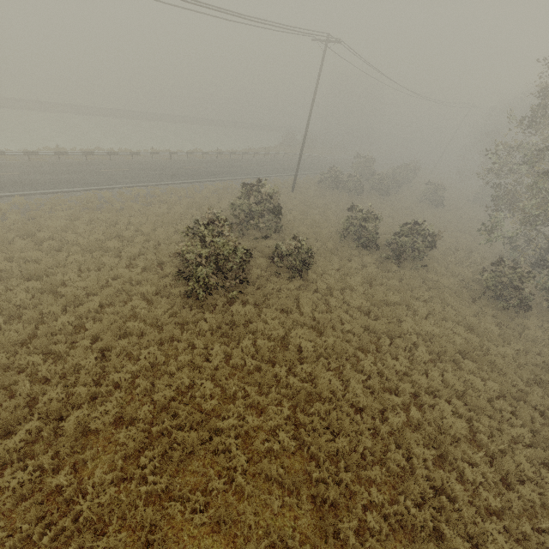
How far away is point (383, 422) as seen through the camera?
8750mm

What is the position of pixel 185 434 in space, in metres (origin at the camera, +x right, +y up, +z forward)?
(-2.23, -4.03, 6.91)

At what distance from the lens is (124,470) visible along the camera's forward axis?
6.60m

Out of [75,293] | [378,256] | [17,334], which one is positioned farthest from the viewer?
[378,256]

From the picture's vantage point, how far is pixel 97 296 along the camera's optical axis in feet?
35.8

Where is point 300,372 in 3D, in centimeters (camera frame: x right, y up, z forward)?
(94, -351, 981)

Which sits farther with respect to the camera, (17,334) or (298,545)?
(17,334)

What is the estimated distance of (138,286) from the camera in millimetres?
11625

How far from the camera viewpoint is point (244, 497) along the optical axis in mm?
6543

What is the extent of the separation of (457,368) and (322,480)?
772 centimetres

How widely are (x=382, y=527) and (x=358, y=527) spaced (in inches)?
23.2

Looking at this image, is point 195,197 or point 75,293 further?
point 195,197

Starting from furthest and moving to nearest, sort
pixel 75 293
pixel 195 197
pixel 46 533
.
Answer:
pixel 195 197 → pixel 75 293 → pixel 46 533

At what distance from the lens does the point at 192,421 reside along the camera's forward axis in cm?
769

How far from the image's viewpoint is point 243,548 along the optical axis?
566 cm

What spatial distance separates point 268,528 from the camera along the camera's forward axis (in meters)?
6.04

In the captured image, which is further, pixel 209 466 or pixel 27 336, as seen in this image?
pixel 27 336

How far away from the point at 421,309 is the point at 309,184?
21.1 meters

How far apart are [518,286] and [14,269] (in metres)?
23.2
